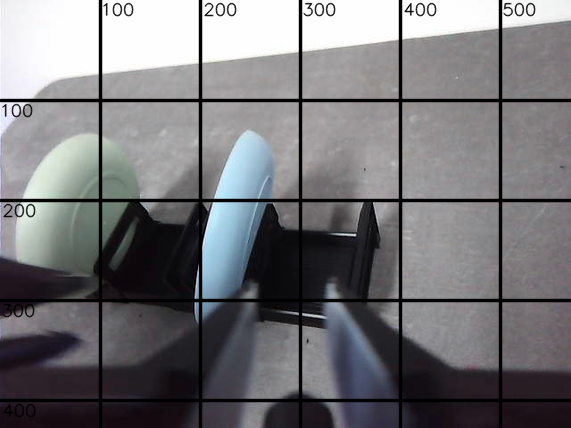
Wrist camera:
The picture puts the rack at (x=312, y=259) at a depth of 0.479 m.
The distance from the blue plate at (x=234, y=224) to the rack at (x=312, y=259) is 0.182 m.
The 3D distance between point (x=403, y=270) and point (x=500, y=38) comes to 0.425 m.
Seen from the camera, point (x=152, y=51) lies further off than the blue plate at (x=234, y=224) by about 0.532 m.
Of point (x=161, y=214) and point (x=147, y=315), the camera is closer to point (x=147, y=315).
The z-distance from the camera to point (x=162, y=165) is 0.671 m.
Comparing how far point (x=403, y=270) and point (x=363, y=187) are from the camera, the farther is point (x=363, y=187).
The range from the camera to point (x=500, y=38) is 0.621 m.
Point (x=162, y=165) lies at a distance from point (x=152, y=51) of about 0.326 m.
